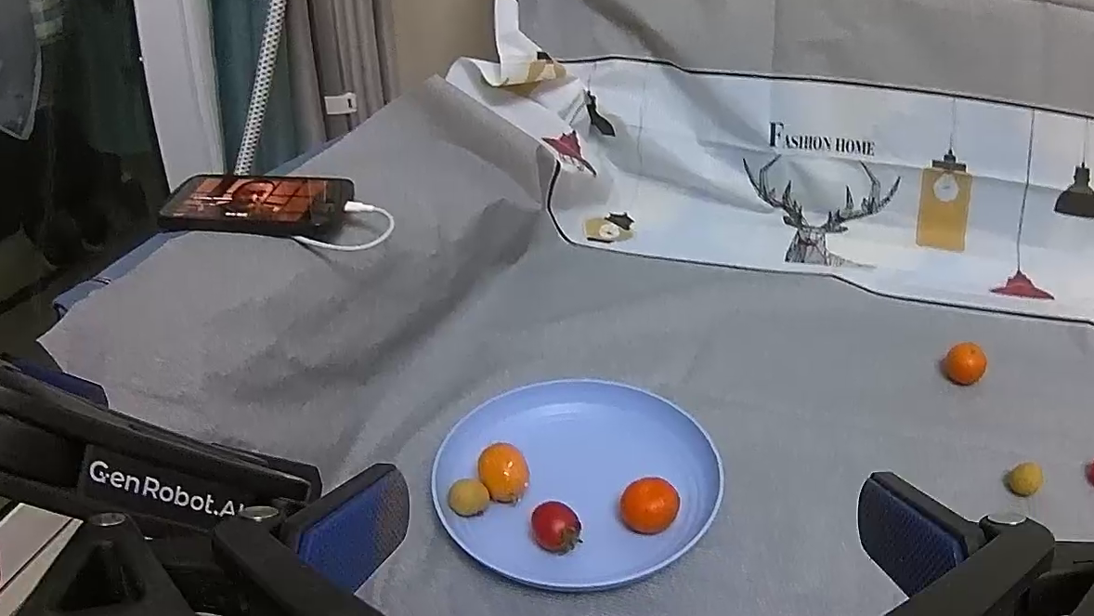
**If the red tomato located at (555, 523) were mistakenly moved to exactly where the yellow fruit located at (1024, 477) is, would it shift to the left or right?**
right

**Is a left pan the correct fix for the yellow fruit located at (1024, 477) being off-centre?**
no

